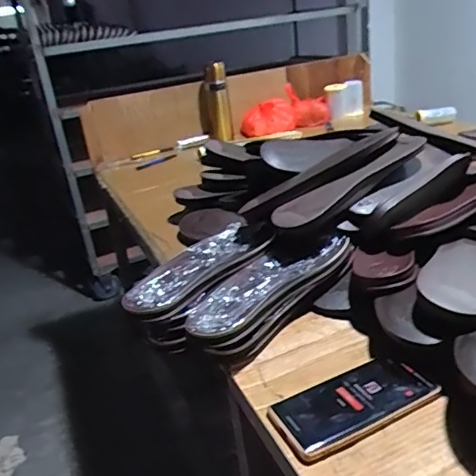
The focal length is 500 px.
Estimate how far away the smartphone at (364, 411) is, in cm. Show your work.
Edge pixels: (285, 441), (418, 373)
True size across the line of sight ≈ 15.0 cm
Size in the image = √((418 − 285)² + (441 − 373)²) = 149 px
Depth = focal length × true size / size in the image = 500 × 15.0 / 149 = 50.3 cm
